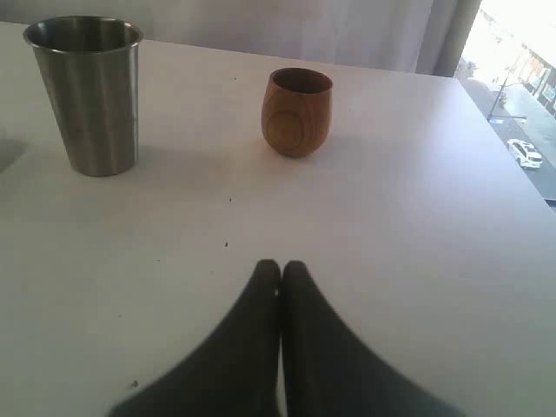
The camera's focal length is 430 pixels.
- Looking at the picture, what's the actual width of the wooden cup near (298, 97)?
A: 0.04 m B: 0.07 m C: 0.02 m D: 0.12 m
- B
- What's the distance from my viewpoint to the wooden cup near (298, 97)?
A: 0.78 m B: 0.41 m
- B
